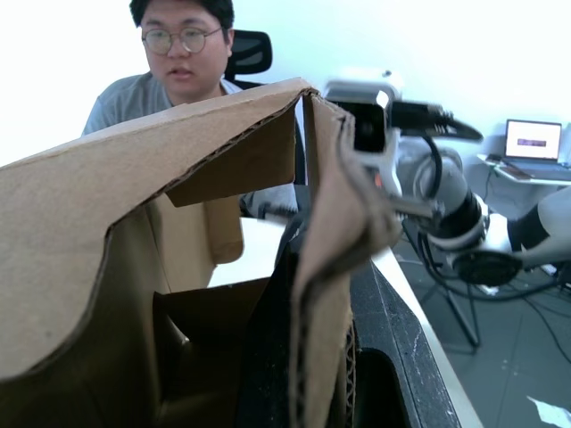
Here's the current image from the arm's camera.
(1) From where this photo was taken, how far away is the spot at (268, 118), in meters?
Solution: 0.065 meters
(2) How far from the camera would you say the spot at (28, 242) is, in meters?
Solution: 0.074 meters
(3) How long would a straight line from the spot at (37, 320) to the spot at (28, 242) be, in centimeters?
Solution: 1.7 centimeters
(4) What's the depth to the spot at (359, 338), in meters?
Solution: 0.066 meters
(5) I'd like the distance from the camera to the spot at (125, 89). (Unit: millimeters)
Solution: 889 millimeters
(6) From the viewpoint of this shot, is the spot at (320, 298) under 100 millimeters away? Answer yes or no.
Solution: yes
